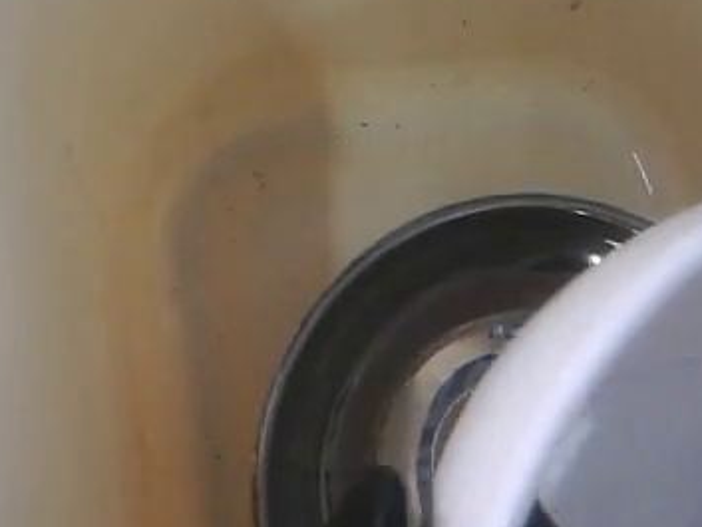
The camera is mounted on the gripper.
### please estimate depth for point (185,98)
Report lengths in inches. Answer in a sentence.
Point (185,98) sits 9.8 inches from the camera.

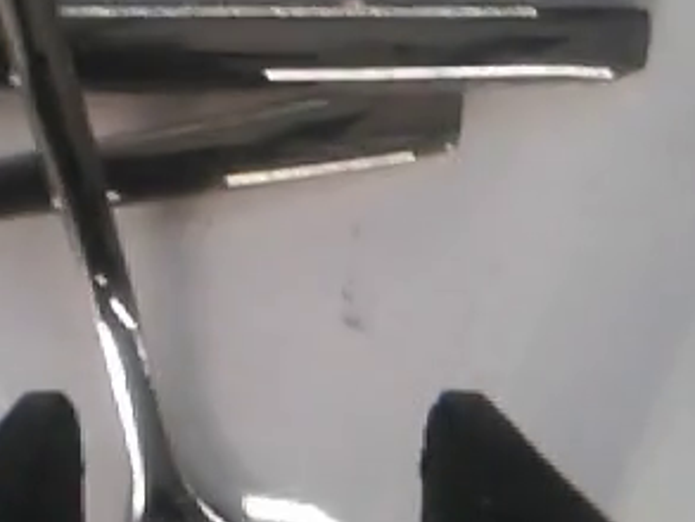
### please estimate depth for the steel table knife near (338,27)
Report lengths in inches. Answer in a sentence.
The steel table knife near (338,27) sits 5.5 inches from the camera.

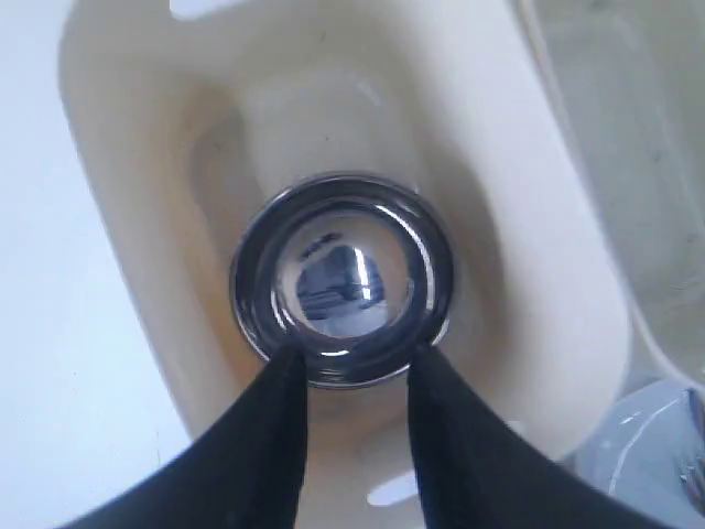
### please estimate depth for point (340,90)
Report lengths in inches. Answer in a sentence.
Point (340,90) sits 14.4 inches from the camera.

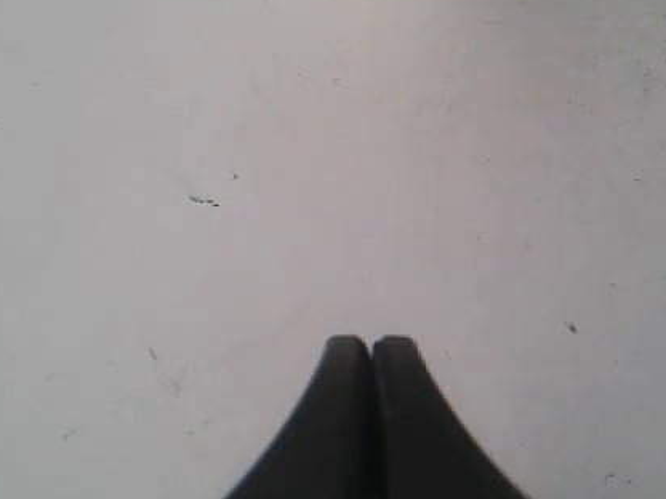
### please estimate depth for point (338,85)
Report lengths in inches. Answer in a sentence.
Point (338,85) sits 13.7 inches from the camera.

